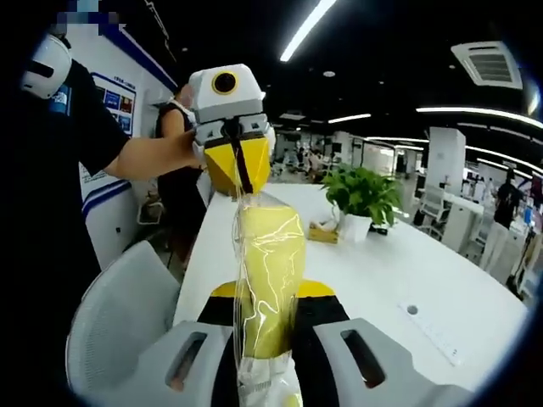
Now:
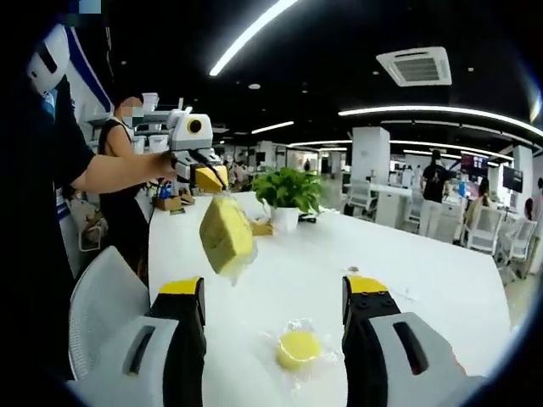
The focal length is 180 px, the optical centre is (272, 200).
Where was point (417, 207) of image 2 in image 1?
[485, 228]
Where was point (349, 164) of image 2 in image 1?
[425, 166]
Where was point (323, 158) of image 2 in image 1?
[399, 156]
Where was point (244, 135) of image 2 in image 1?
[321, 123]
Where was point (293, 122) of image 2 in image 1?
[370, 115]
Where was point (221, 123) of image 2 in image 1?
[297, 110]
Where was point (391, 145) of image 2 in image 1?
[466, 151]
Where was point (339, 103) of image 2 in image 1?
[417, 98]
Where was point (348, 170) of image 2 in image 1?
[423, 171]
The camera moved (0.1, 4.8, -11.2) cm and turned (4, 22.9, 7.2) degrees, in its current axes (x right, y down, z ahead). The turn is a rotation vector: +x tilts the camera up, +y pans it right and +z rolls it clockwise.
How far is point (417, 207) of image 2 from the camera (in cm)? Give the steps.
In image 1: (485, 228)
Lens distortion: too large to triangulate
Depth ≈ 227.3 cm
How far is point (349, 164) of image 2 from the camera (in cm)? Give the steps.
In image 1: (425, 166)
Lens distortion: too large to triangulate
Depth ≈ 530.3 cm
